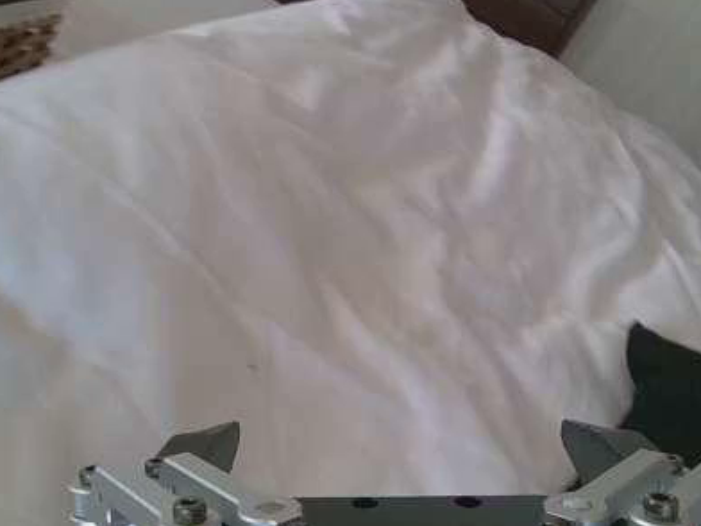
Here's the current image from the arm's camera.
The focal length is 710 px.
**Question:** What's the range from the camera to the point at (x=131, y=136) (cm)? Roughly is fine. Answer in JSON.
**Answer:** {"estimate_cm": 30}

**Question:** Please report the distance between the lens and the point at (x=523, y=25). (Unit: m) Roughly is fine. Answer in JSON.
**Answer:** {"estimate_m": 2.84}

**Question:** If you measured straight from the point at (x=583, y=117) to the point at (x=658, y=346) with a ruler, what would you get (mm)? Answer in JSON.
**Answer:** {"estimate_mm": 719}

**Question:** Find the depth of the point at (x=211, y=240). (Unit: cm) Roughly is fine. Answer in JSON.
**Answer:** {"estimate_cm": 29}

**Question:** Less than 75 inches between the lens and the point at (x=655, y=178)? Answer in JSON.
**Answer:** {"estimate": true}

